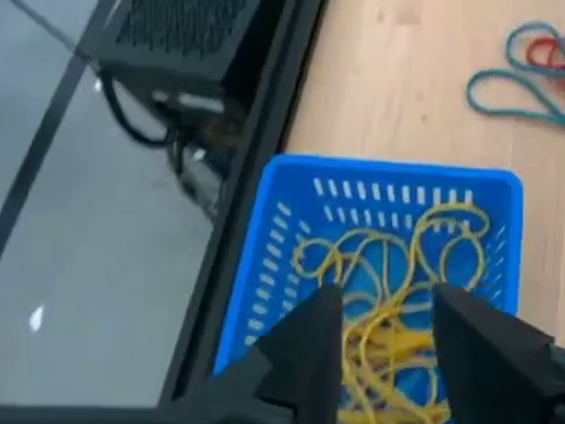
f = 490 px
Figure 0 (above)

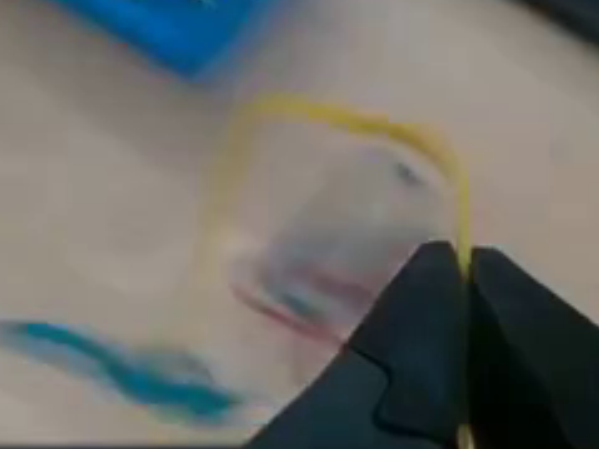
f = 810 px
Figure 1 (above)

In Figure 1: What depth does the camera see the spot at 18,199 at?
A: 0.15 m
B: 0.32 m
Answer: B
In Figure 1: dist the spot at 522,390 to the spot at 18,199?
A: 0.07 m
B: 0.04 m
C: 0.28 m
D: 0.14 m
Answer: C
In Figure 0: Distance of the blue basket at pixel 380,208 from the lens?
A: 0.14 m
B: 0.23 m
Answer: B
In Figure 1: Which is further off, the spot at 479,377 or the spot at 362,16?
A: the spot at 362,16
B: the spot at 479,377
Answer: A
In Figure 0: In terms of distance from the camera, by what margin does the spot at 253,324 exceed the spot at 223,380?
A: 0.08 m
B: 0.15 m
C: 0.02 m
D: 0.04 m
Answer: B
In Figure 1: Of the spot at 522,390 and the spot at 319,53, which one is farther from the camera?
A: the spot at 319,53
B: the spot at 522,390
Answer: A
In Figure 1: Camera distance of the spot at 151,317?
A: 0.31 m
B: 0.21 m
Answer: A
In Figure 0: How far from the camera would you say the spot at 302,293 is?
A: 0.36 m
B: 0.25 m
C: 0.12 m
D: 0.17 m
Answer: B
